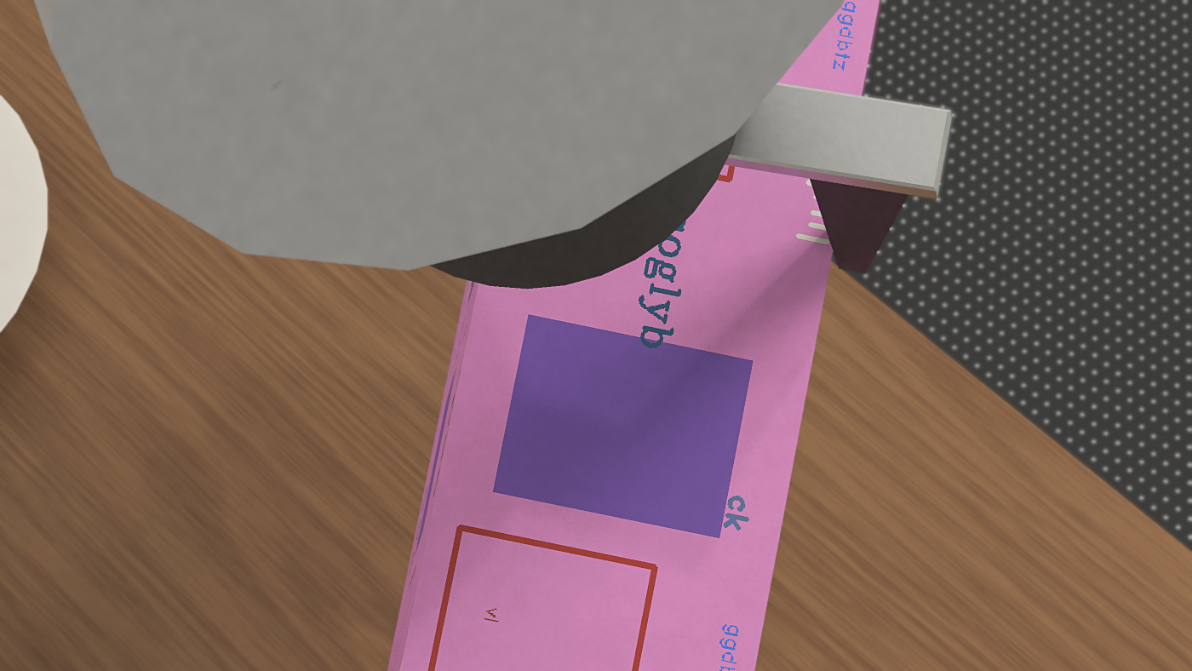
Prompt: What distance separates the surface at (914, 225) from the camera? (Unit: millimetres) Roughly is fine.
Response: 2261 mm, roughly.

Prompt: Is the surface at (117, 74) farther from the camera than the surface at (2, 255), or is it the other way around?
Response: I'd go with the surface at (2, 255).

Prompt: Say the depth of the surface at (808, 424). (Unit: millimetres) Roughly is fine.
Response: 1037 mm, roughly.

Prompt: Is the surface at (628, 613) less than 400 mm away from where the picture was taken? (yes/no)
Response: No.

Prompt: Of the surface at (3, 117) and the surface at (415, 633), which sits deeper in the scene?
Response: The surface at (3, 117) is further away.

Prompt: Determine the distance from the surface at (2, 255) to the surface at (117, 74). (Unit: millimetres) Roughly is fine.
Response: They're about 618 mm apart.

